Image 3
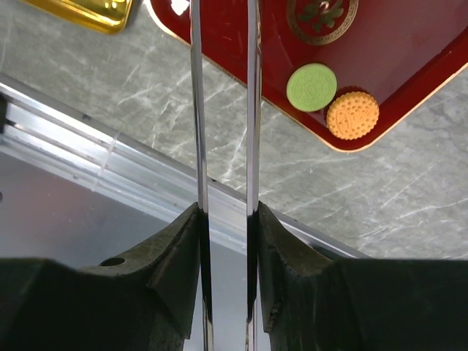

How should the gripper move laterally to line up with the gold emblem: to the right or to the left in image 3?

right

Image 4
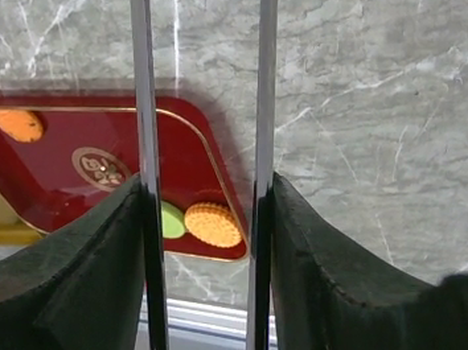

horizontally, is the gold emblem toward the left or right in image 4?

left

